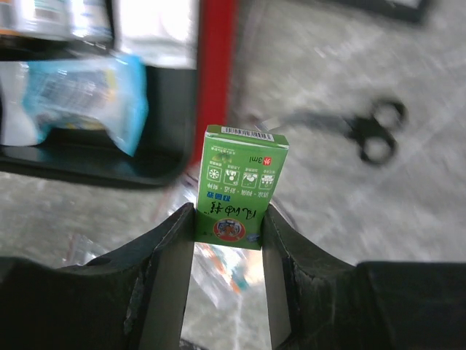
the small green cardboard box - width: 3.3 centimeters
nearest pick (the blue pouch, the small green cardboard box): the small green cardboard box
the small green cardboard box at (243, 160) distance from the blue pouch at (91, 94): 23.3 centimeters
